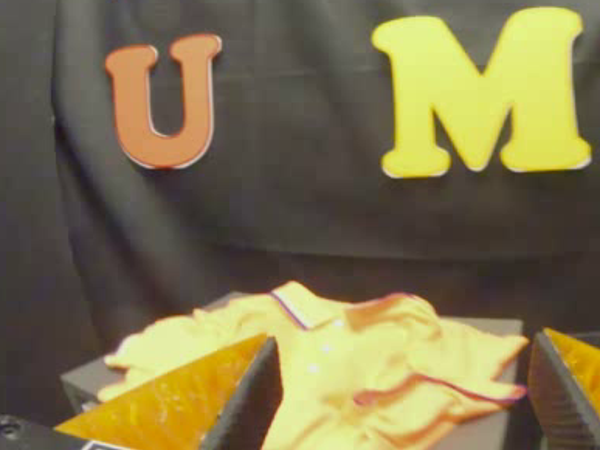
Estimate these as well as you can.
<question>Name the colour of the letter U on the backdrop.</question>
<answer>Orange-brown</answer>
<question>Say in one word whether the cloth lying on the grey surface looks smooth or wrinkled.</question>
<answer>Wrinkled</answer>
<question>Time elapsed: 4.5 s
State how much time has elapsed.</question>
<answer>4.5 seconds</answer>
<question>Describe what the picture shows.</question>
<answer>A crumpled piece of clothing lies on a grey surface between two gripper fingers, with large letters U and M on a dark cloth backdrop behind it.</answer>
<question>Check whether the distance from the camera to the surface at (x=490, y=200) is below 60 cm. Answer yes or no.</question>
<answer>No.</answer>
